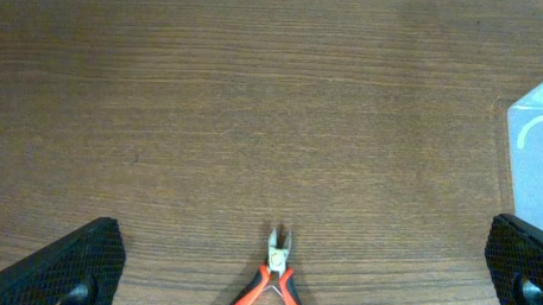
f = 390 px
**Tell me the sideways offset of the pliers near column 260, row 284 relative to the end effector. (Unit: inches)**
Looks like 1.3 in to the left.

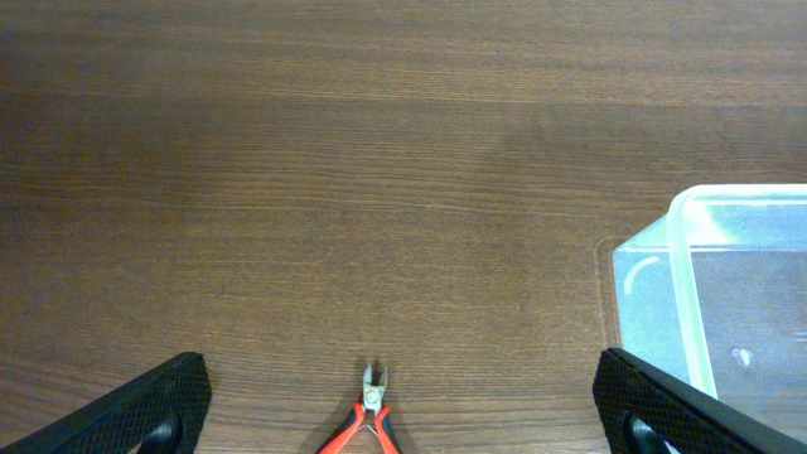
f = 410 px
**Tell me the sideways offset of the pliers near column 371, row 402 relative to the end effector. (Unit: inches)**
Looks like 0.9 in to the left.

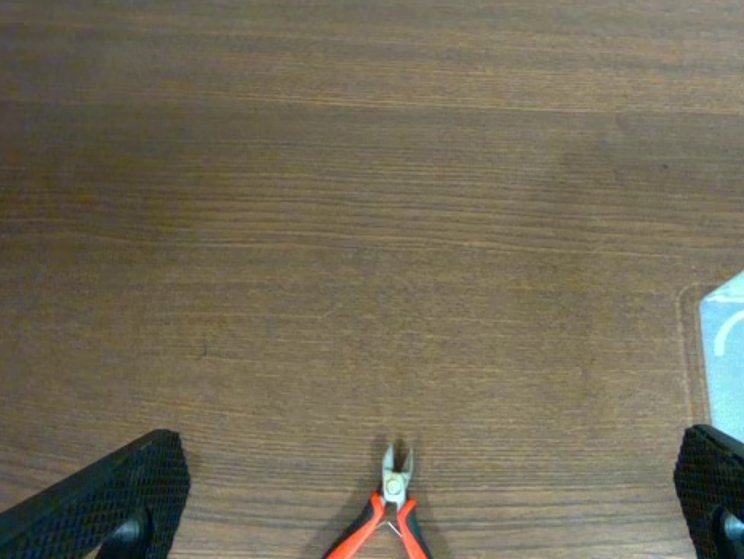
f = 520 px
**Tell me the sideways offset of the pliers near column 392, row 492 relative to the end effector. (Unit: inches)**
Looks like 0.9 in to the left.

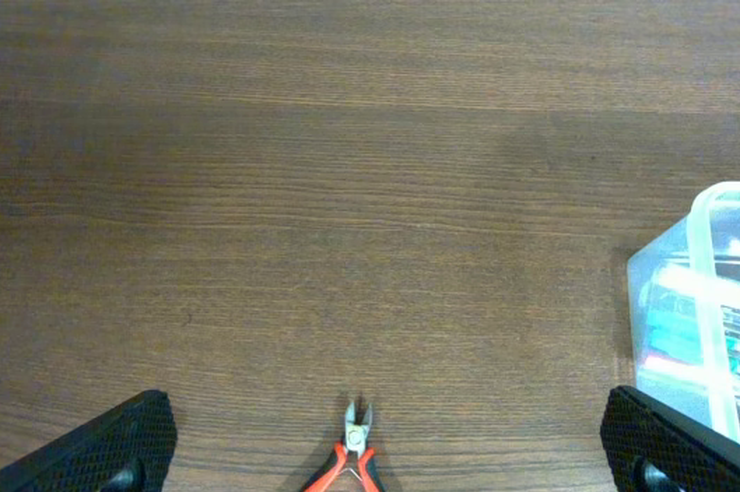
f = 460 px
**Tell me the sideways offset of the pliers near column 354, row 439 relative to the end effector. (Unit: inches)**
Looks like 0.9 in to the left.

